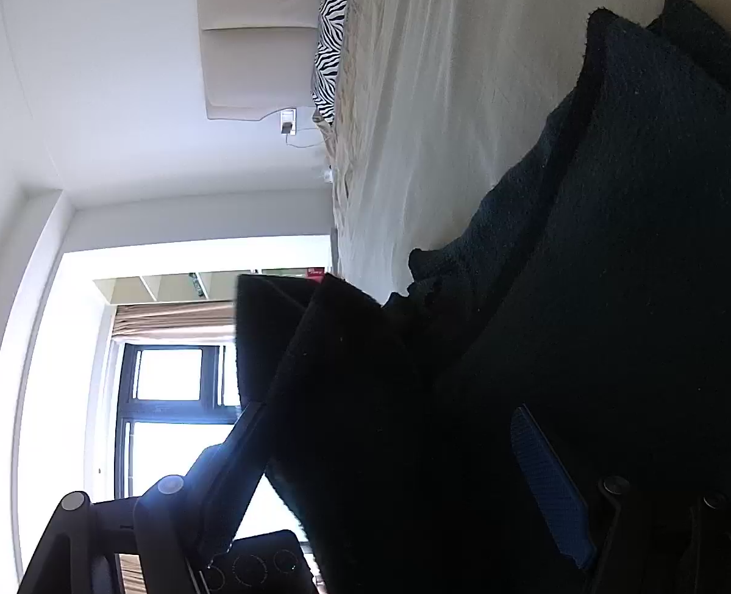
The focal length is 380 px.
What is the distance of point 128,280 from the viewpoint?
2.523 metres

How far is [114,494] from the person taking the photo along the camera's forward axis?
2.049 m

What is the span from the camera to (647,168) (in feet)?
0.272

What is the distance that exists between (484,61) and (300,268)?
2.426 metres

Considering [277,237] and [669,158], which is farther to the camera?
[277,237]

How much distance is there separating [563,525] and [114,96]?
233.2cm

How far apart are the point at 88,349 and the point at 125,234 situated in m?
0.934

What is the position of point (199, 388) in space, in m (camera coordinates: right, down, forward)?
(-1.290, 0.698, 2.638)

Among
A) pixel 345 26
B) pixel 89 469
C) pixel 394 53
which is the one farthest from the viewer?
pixel 89 469

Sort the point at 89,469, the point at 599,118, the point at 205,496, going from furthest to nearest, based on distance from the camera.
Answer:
the point at 89,469, the point at 599,118, the point at 205,496

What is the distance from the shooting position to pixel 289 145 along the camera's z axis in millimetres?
2031

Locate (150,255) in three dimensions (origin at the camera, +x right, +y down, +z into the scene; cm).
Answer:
(-137.4, -27.0, 210.4)

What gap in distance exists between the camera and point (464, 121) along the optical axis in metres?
0.228

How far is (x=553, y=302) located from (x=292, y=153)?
7.221ft

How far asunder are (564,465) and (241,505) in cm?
8.0

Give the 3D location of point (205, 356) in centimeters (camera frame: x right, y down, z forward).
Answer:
(-126.0, 45.8, 273.4)

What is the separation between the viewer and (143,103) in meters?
1.591

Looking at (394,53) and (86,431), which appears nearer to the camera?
(394,53)

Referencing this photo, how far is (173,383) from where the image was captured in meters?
2.629

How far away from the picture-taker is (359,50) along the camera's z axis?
0.733 m

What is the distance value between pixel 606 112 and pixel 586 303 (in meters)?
0.067

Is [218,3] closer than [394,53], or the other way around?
[394,53]

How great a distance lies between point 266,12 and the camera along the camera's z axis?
1.191 m
